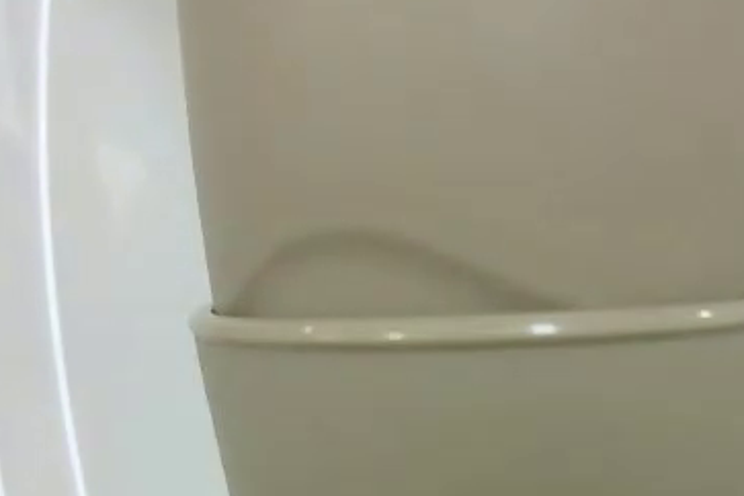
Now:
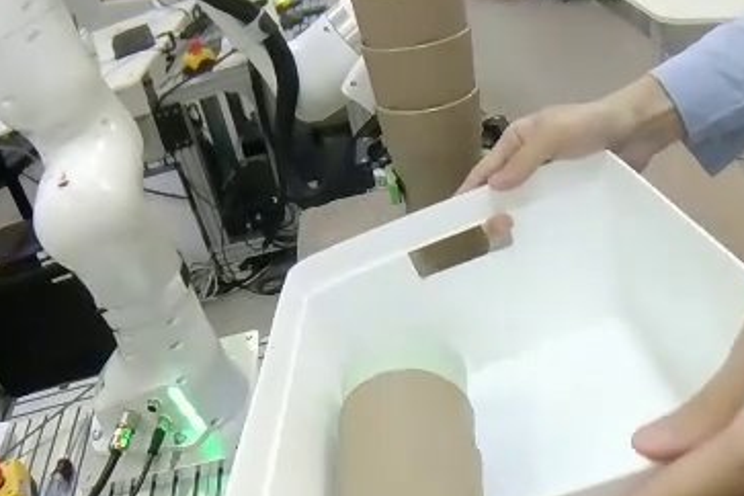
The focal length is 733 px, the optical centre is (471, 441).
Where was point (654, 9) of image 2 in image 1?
out of view
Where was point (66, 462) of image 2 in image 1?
out of view
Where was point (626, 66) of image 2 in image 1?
out of view
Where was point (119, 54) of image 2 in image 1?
out of view
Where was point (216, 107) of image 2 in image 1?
out of view
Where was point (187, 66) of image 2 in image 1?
out of view
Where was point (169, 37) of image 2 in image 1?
out of view
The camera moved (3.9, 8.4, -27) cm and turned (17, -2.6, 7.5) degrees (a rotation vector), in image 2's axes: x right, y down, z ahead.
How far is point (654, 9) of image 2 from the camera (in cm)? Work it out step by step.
Same point in image 1: out of view, so can't triangulate
Estimated depth ≈ 150.1 cm
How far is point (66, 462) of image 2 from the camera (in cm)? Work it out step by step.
Same point in image 1: out of view, so can't triangulate
Estimated depth ≈ 87.0 cm
